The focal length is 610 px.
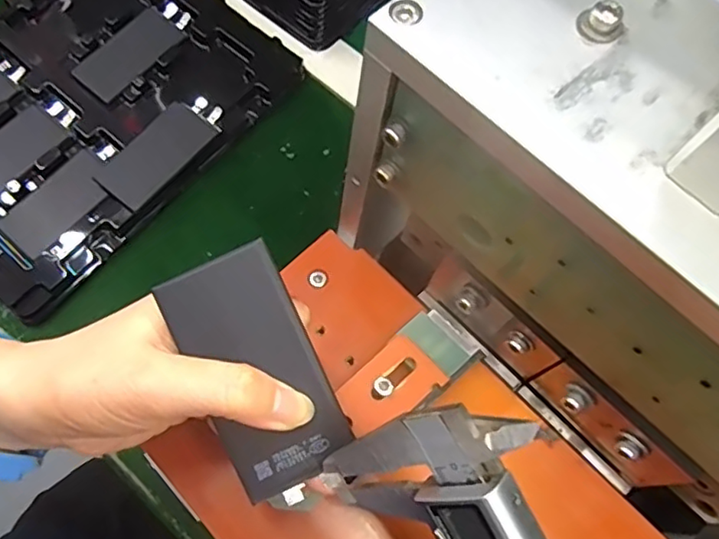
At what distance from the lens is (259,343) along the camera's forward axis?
0.214m

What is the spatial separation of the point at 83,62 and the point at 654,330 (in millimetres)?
431

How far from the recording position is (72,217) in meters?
0.397

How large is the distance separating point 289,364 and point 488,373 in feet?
0.346

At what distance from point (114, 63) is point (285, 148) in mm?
147

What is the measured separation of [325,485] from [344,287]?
0.103m

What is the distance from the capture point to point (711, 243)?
0.168m

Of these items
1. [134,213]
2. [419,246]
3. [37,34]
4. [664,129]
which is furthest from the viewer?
[37,34]

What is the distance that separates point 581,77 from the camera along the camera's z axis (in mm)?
179

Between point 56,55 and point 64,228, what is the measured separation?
15.3cm

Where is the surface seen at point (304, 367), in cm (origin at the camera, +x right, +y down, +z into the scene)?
(-2.0, 3.6, 21.6)

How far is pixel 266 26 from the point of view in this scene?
0.473m

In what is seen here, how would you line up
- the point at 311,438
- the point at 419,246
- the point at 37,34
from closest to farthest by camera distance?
the point at 311,438, the point at 419,246, the point at 37,34

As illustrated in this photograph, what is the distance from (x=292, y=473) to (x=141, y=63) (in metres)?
0.358

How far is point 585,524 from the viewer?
0.873 ft

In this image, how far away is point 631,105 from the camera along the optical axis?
17.7 cm

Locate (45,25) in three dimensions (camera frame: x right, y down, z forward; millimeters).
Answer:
(-248, -192, 463)

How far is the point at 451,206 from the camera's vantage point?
8.60 inches

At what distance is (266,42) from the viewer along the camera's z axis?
0.461m

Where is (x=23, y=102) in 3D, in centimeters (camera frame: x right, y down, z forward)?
(-25.1, -12.4, 43.3)

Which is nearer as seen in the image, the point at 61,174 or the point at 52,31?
the point at 61,174

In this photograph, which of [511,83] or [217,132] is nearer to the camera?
[511,83]

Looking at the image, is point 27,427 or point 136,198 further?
point 136,198
